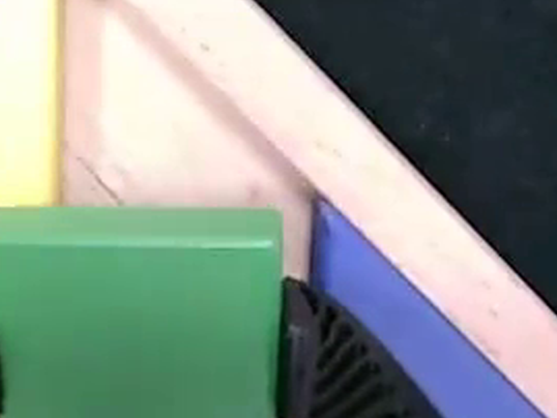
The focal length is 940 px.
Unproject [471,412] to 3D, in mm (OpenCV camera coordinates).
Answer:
(27, 28, 136)

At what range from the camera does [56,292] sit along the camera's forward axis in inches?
4.42

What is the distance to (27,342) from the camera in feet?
0.377

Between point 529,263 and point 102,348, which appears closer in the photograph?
point 102,348

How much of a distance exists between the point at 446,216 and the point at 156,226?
39 millimetres

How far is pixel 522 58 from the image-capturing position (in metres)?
0.124

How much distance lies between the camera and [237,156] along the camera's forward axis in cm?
12.6

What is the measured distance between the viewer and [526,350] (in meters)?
0.134

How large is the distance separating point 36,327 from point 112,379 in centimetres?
1.2

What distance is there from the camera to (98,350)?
115 millimetres

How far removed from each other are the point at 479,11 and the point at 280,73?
0.026m

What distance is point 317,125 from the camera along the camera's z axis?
12.1cm

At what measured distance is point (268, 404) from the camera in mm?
120

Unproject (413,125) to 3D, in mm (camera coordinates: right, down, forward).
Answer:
(17, -11, 126)

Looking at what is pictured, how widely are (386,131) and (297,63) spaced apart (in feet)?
0.053

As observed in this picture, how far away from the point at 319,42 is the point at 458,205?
3.0 cm

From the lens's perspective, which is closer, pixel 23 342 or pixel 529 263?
pixel 23 342

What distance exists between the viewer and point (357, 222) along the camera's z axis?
125mm

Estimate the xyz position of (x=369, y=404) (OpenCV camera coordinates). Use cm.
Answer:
(1.0, 2.1, 10.4)
